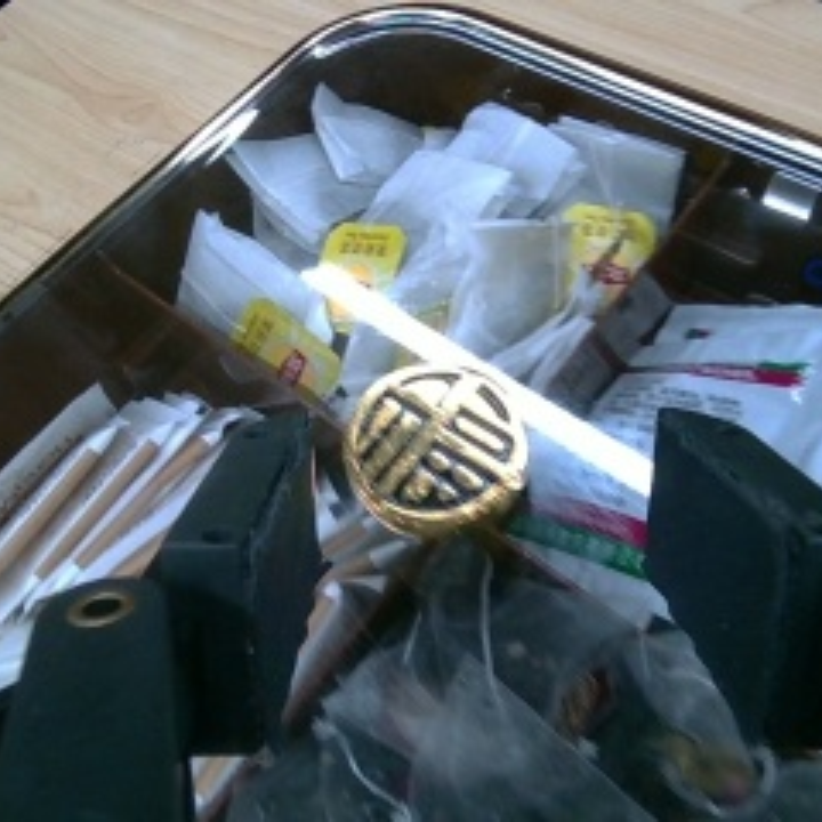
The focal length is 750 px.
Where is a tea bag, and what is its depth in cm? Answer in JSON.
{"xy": [368, 138], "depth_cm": 23.1}
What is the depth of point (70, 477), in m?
0.190
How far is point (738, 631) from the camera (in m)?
0.080
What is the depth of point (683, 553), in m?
0.092
